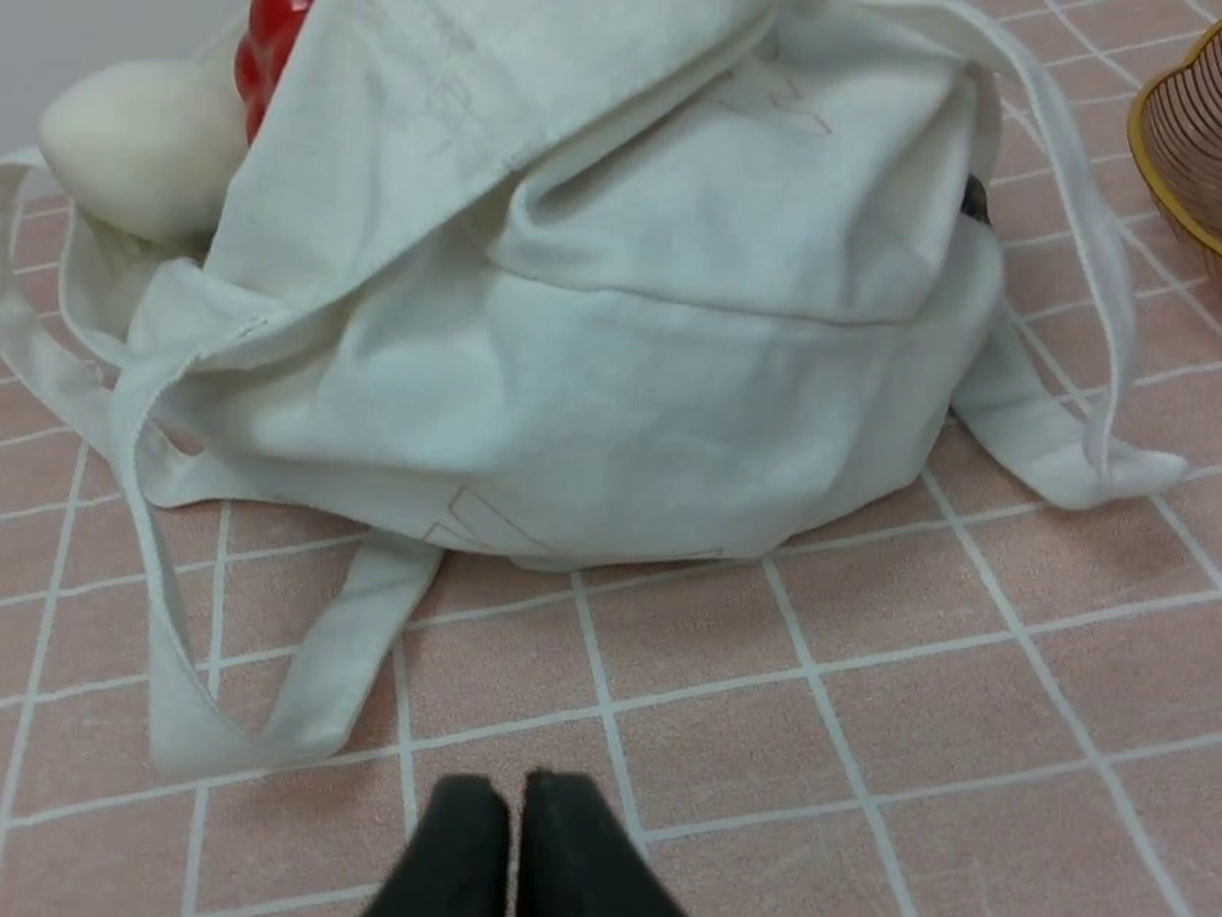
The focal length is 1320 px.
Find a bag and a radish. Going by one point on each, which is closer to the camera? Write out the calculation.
Bag: at (597, 337), depth: about 25.4 cm
Radish: at (142, 148), depth: about 31.5 cm
Depths: 25.4 < 31.5
Answer: bag
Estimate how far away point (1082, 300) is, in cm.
38.9
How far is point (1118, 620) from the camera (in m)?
0.301
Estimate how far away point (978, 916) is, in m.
0.253
